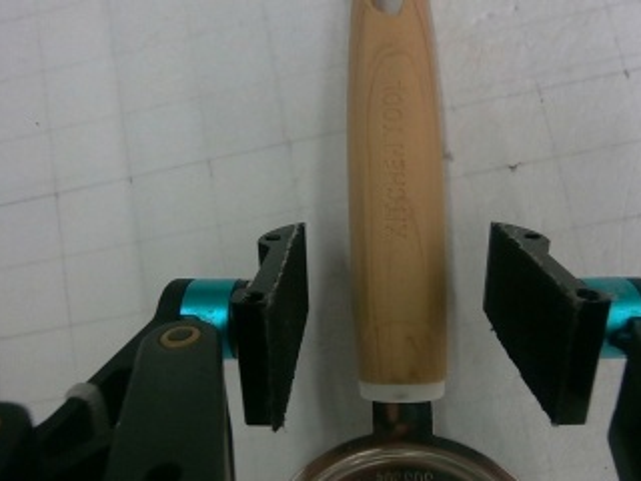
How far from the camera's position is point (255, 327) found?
0.070m

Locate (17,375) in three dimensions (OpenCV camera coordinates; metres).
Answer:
(-0.087, 0.039, 0.131)

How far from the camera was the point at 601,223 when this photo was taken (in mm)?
108

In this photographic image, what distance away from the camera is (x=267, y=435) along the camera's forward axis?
0.117m

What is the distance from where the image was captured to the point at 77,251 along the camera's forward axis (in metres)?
0.132

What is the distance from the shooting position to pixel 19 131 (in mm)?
139

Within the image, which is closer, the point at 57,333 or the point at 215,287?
the point at 215,287

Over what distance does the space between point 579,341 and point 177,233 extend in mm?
104

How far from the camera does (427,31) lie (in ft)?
0.354

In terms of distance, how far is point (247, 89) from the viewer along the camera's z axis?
12.8 cm

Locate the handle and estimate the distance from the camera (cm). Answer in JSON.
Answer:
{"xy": [395, 189], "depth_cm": 10.0}

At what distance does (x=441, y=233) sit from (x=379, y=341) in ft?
0.095

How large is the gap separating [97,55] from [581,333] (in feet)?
0.488

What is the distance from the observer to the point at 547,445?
104 mm

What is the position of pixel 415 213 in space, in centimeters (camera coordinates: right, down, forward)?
(2.2, -0.6, 9.9)

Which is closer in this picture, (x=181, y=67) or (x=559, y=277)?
(x=559, y=277)

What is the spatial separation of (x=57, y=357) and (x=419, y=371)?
103 mm
